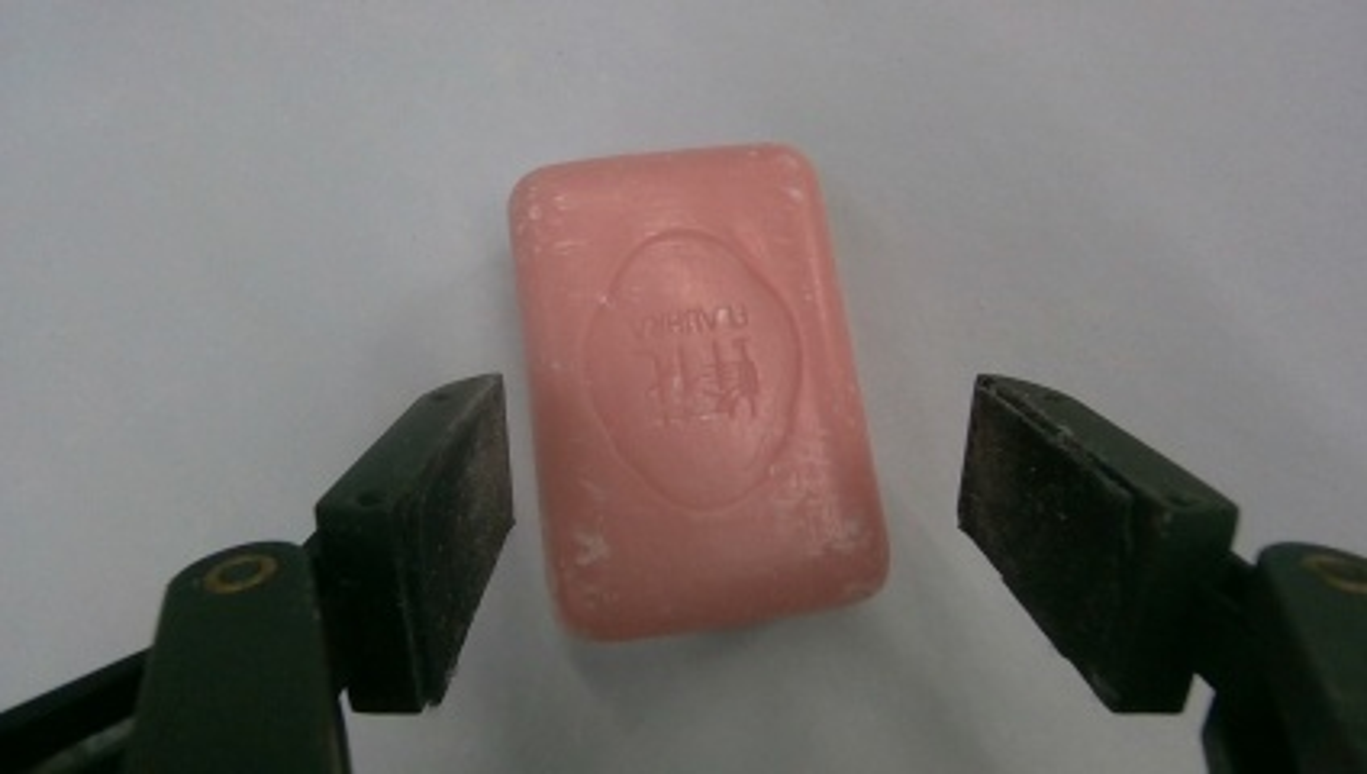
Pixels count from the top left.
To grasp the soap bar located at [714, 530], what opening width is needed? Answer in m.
0.049 m.
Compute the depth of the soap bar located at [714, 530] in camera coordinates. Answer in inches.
4.0 in.
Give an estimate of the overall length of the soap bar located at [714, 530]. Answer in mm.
72 mm.
